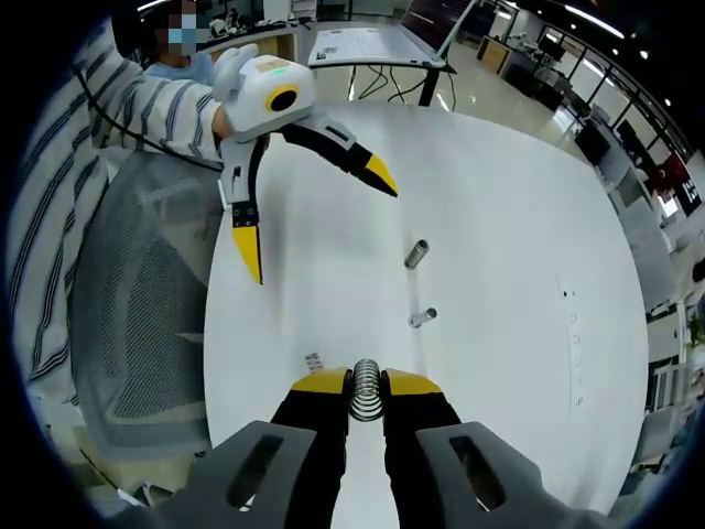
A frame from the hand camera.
Input: If I drew a straight line from the held spring at (365, 387) to the spot at (345, 353), how long would it be? (in cm)
Output: 15.8
Input: Please compute the straight-line distance between the spot at (502, 141) and the spot at (218, 346). (in cm)
Output: 71.5
Input: Camera-to-spot at (463, 401) range? (in cm)
Output: 24.0
Input: In terms of depth, which comes first from the camera: the spot at (529, 110) or the held spring at (365, 387)?
Output: held spring at (365, 387)
